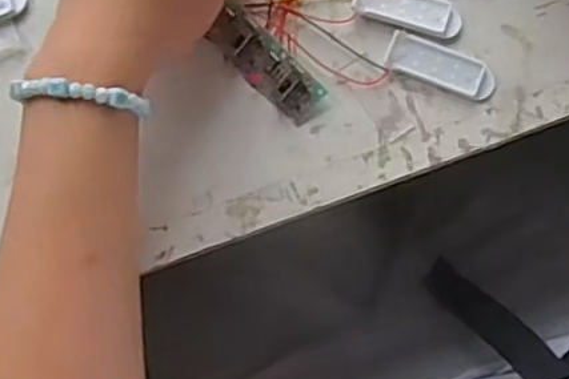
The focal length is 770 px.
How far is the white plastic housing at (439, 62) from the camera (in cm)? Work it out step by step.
Opposite edges: (388, 49), (495, 87)
Actual size ≈ 6.0 cm
Size in pixels = √((495 − 388)² + (87 − 49)²) = 114 px
Depth = focal length × actual size ÷ size in pixels = 770 × 6.0 ÷ 114 = 40.5 cm
